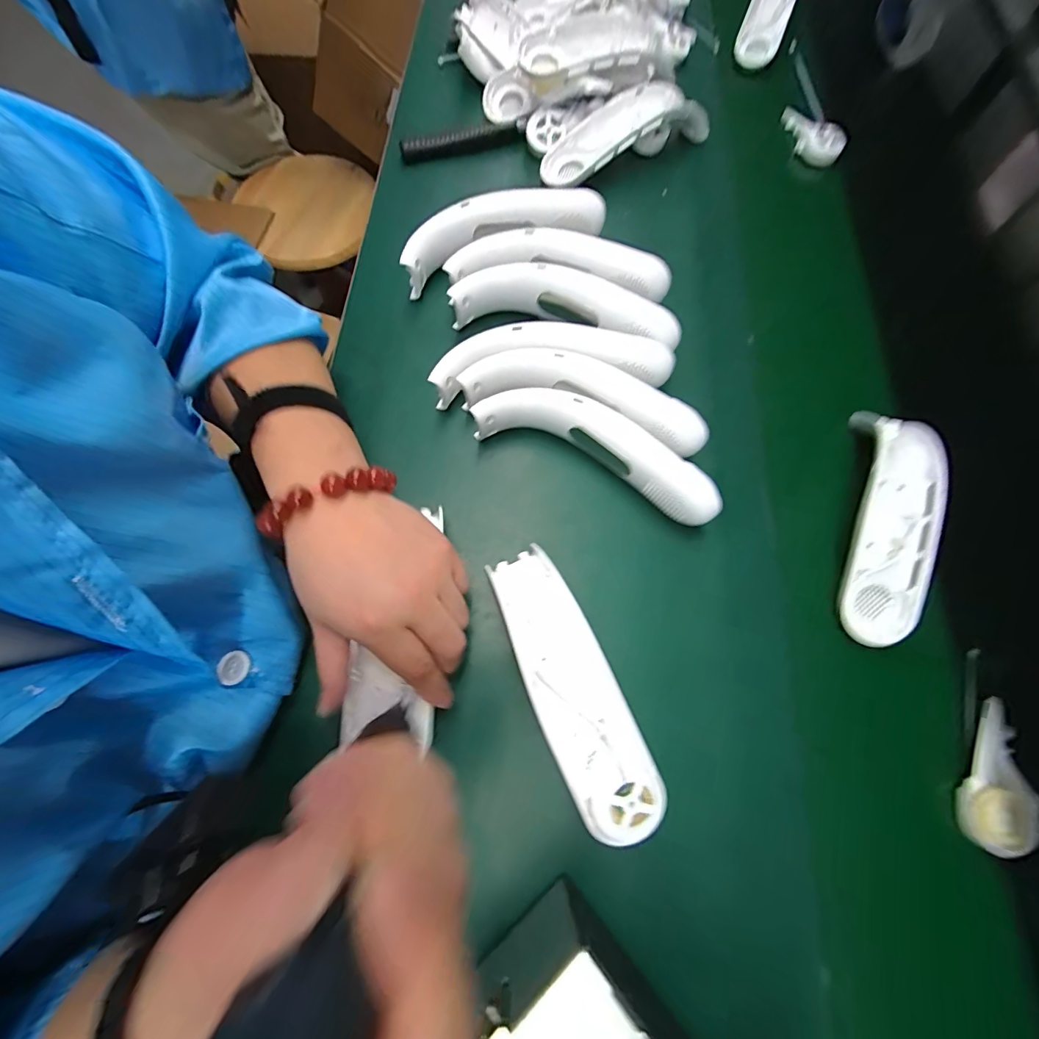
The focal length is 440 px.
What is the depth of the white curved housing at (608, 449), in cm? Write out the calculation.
Edge pixels: (471, 406), (721, 509)
Actual size: about 21.7 cm
Apparent size = sqrt((721 - 471)^2 + (509 - 406)^2) = 270 px
Distance from the camera = focal length * actual size / apparent size = 440 * 21.7 / 270 = 35.4 cm
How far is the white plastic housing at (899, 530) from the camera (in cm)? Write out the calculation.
Edge pixels: (899, 418), (885, 648)
Actual size: about 18.5 cm
Apparent size = sqrt((899 - 885)^2 + (648 - 418)^2) = 230 px
Distance from the camera = focal length * actual size / apparent size = 440 * 18.5 / 230 = 35.4 cm
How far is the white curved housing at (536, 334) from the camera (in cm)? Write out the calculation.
Edge pixels: (428, 379), (674, 353)
Actual size: about 21.2 cm
Apparent size = sqrt((674 - 428)^2 + (379 - 353)^2) = 247 px
Distance from the camera = focal length * actual size / apparent size = 440 * 21.2 / 247 = 37.8 cm
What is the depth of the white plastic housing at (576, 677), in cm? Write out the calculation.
Edge pixels: (513, 560), (641, 843)
Actual size: about 20.9 cm
Apparent size = sqrt((641 - 513)^2 + (843 - 560)^2) = 311 px
Distance from the camera = focal length * actual size / apparent size = 440 * 20.9 / 311 = 29.6 cm
